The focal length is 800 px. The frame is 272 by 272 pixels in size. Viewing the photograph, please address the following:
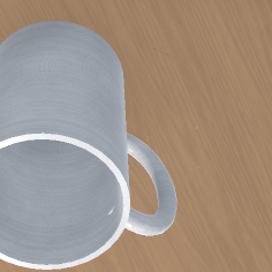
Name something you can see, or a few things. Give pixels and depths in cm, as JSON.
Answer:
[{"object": "mug", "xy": [50, 179], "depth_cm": 43.5}]

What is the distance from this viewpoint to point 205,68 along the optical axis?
45.2cm

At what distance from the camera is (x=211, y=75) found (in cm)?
45.5

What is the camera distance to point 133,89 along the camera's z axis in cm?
45.8

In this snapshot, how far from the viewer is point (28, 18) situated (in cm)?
43.1
